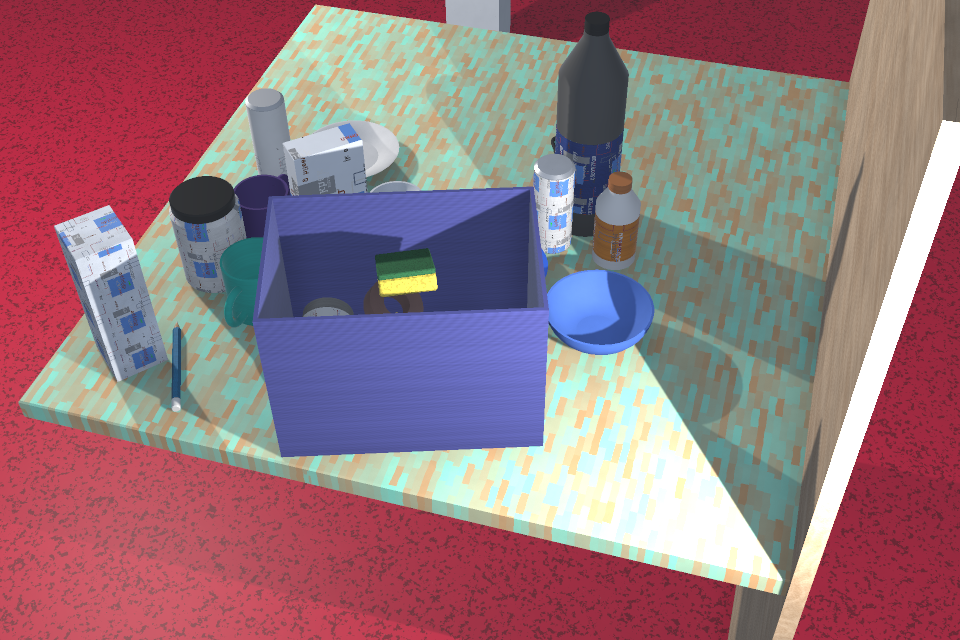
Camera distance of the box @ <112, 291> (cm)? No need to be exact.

It's roughly 133 centimetres from the lens.

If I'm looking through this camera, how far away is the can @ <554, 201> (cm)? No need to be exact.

It's about 150 centimetres away.

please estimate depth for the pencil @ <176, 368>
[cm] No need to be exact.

142 centimetres.

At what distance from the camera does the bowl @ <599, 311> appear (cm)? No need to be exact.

I'd say 149 centimetres.

